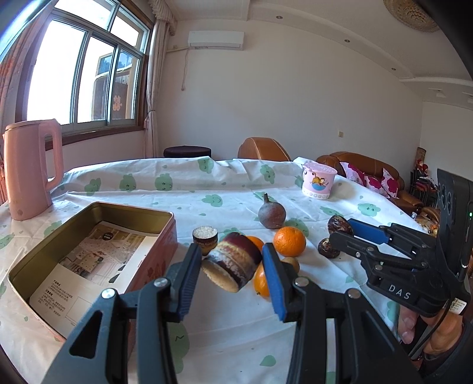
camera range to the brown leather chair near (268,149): 1.453 metres
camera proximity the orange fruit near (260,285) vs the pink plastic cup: the orange fruit
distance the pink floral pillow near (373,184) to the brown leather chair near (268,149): 1.762 metres
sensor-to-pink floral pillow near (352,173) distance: 1.962 metres
